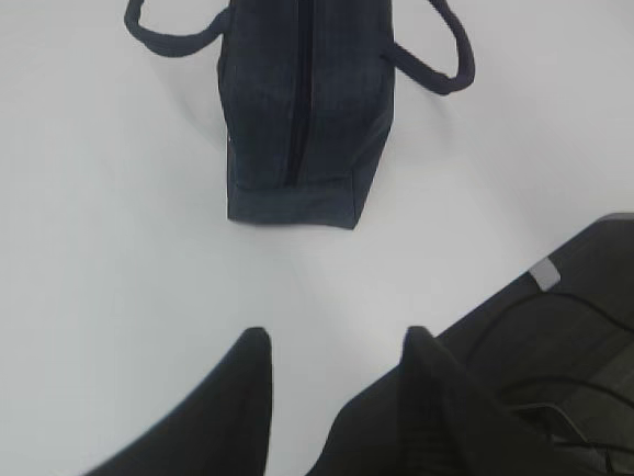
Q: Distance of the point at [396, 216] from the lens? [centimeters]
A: 52.0 cm.
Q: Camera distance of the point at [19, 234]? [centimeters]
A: 50.1 cm.
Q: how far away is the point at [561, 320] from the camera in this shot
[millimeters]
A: 1219 mm.
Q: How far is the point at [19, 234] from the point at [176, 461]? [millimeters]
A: 499 mm.
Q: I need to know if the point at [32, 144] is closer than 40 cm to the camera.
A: No.
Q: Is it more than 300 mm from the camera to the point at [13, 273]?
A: Yes.
